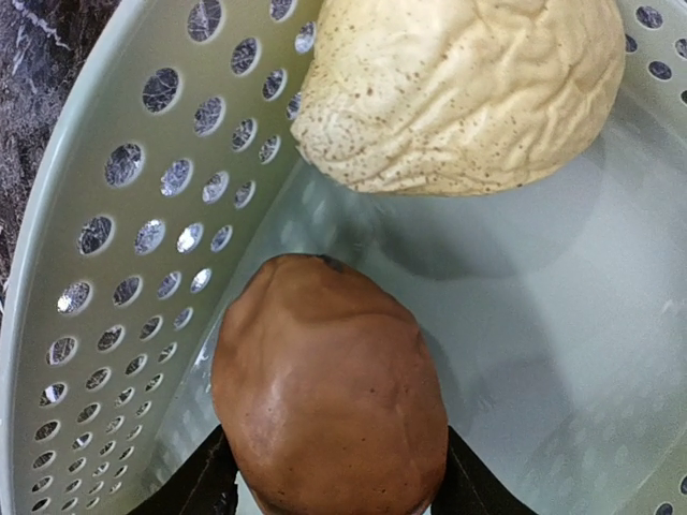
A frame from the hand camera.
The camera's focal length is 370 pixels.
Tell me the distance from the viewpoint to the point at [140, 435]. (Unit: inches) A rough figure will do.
Maybe 5 inches.
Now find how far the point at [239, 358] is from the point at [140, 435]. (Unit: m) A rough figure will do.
roughly 0.09 meters
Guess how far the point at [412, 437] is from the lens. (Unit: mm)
Looks like 66 millimeters.
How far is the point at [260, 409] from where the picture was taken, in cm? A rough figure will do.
It's roughly 6 centimeters from the lens.
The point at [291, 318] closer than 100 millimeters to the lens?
Yes.
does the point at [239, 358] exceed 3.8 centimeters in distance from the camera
Yes.
